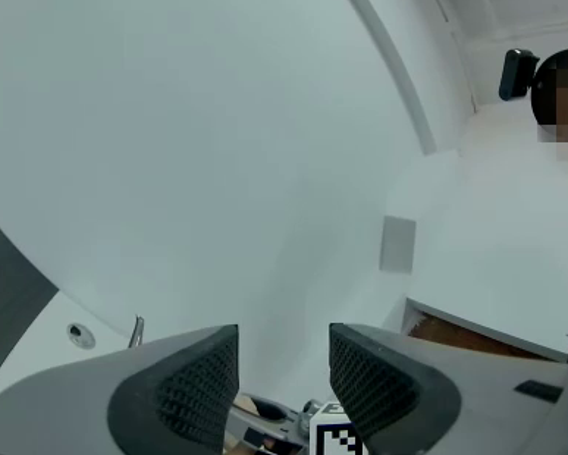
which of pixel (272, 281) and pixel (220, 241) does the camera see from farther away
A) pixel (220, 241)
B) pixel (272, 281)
B
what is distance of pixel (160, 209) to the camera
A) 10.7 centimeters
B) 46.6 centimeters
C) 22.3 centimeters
B
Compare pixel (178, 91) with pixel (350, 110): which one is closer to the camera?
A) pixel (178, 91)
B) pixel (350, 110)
A
